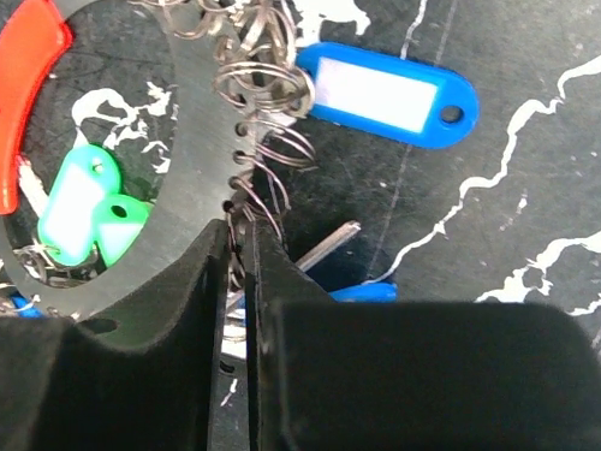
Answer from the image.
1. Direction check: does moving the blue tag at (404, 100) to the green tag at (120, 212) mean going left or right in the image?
Left.
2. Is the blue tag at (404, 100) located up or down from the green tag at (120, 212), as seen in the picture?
Up.
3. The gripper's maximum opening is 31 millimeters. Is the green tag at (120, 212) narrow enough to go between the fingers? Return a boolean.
True
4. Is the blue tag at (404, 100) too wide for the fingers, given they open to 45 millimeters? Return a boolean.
False
